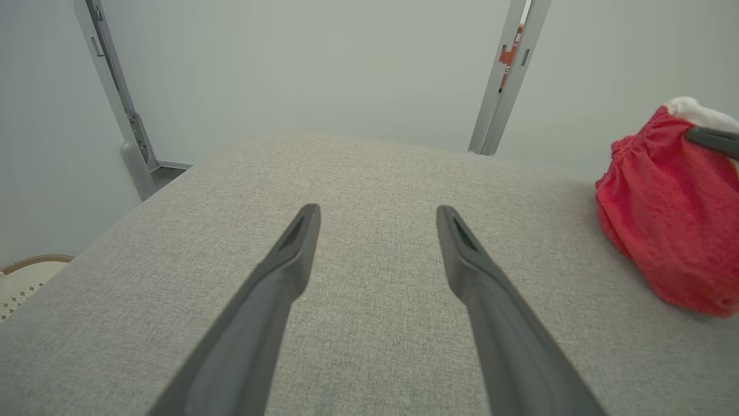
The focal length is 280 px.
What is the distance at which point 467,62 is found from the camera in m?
0.651

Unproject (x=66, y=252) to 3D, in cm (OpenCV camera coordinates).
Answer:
(-61.1, 10.6, 53.5)

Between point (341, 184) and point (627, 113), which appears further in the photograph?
point (627, 113)

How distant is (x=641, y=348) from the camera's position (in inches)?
7.57

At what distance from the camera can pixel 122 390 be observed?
15.8 centimetres

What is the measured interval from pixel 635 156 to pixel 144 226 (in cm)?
49.9

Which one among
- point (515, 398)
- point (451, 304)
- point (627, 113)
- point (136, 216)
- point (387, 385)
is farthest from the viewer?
point (627, 113)

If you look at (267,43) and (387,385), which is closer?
(387,385)

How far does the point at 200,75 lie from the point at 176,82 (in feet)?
0.274

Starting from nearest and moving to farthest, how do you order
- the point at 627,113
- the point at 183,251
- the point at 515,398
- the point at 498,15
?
the point at 515,398 → the point at 183,251 → the point at 498,15 → the point at 627,113

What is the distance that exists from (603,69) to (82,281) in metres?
0.937

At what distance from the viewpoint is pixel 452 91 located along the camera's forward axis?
0.691 meters

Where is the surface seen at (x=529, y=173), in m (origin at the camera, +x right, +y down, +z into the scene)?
(0.228, -0.037, 0.400)

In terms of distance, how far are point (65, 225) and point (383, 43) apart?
76.9 centimetres

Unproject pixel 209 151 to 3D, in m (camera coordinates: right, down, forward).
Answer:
(-0.499, -0.151, 0.870)

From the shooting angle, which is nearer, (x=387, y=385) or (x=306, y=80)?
(x=387, y=385)

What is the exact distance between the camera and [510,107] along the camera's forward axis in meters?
0.697

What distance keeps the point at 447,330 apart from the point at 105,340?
23.1cm

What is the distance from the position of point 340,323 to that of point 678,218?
289 millimetres

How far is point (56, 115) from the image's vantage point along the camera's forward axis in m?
0.485

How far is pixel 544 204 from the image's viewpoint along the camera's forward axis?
1.073 ft

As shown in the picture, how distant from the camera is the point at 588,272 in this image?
0.800 feet

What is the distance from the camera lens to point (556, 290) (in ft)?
0.744
